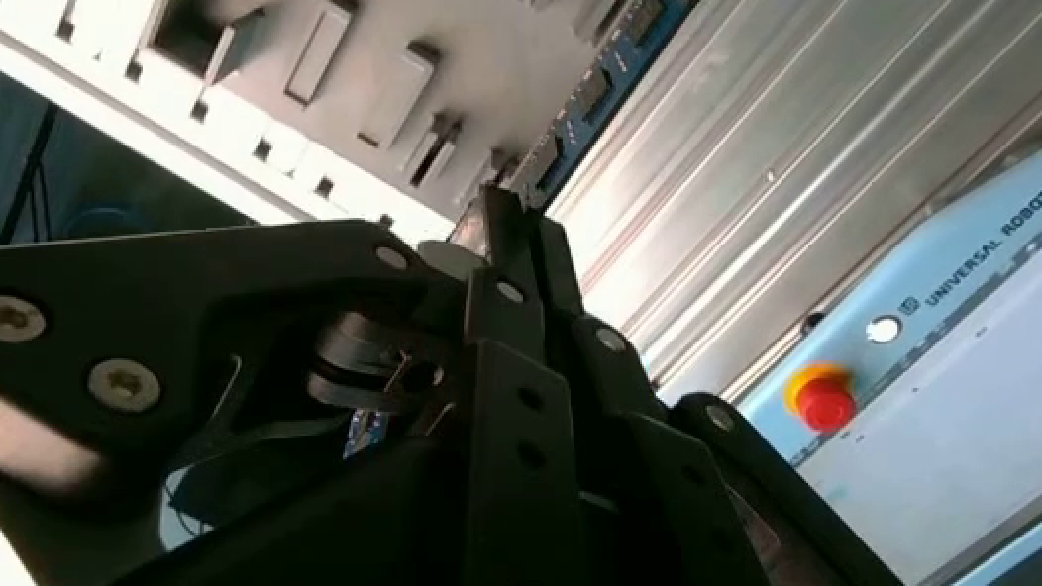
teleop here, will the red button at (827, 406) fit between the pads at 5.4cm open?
Yep
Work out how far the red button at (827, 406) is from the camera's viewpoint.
Roughly 42.1cm
